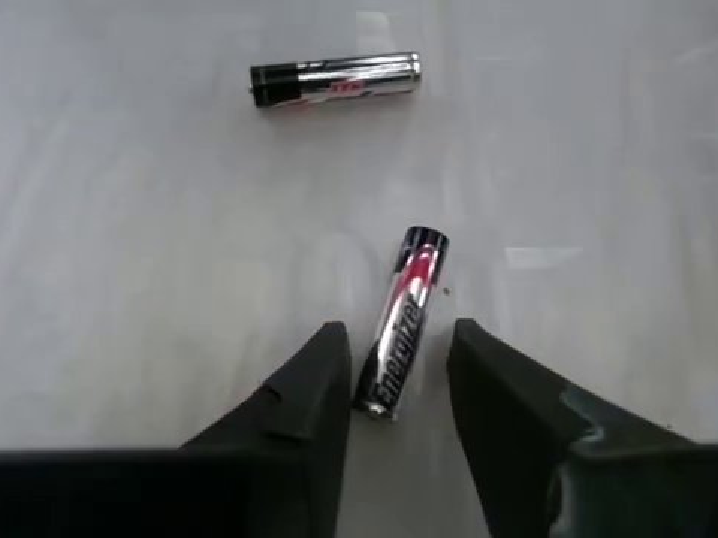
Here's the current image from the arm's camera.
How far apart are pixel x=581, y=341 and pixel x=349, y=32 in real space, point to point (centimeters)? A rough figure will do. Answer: approximately 10 centimeters
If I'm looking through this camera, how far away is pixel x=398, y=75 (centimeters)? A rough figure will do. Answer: approximately 12 centimeters
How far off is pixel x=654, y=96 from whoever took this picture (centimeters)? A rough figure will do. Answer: approximately 13 centimeters
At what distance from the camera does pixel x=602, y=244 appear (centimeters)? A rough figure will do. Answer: approximately 12 centimeters
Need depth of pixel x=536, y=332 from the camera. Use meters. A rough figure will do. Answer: approximately 0.11 meters
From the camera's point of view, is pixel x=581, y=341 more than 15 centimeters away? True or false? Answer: false
